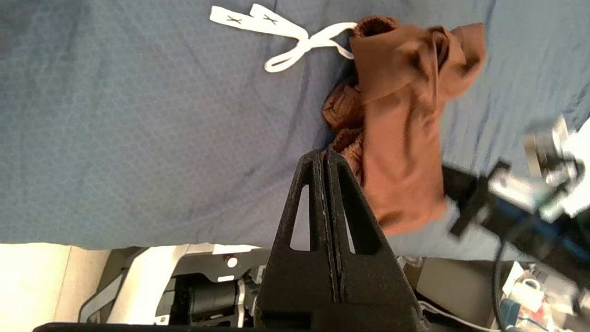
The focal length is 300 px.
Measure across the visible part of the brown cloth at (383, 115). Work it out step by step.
True size ≈ 12.9 cm
Edges: (326, 100), (439, 130)
Size in pixels = √((439 − 326)² + (130 − 100)²) = 117 px
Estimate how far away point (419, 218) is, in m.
0.370
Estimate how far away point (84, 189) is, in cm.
24.7
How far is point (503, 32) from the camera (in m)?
0.533
